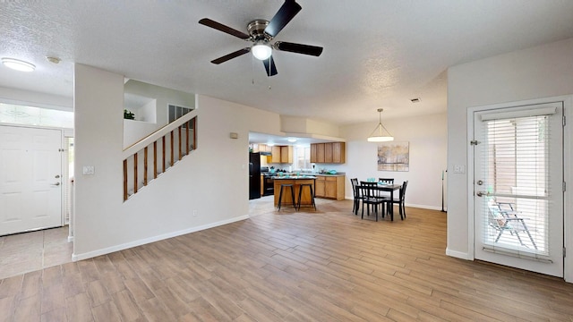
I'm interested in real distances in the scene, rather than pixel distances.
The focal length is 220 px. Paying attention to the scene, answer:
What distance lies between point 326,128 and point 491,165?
5.15m

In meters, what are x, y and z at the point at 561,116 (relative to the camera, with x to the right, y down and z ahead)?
(3.18, -0.51, 2.56)

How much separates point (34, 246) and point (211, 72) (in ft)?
13.2

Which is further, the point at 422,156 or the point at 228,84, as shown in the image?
the point at 422,156

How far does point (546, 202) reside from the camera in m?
2.65

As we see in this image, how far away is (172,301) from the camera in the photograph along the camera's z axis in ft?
7.11

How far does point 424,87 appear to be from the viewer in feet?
13.2

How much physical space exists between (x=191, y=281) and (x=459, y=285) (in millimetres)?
2985

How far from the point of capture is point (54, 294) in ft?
7.57

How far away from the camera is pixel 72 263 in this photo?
3.02 metres

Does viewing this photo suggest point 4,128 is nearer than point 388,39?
No

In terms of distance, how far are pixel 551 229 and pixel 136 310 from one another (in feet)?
15.0

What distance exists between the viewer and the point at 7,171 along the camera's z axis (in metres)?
4.14

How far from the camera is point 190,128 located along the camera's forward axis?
453 centimetres

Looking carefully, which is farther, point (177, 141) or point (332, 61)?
point (177, 141)

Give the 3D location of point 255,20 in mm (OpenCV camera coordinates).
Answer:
(-293, -1336, 2098)

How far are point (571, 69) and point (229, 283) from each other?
4.57 meters

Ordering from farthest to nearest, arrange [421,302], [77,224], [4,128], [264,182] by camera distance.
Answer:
[264,182] → [4,128] → [77,224] → [421,302]

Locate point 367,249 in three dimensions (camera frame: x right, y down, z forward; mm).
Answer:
(1244, 1368, 3398)

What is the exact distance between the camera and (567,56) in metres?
2.53

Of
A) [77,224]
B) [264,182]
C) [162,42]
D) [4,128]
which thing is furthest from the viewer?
[264,182]

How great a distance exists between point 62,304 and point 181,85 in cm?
331

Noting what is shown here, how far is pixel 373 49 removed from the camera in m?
2.67
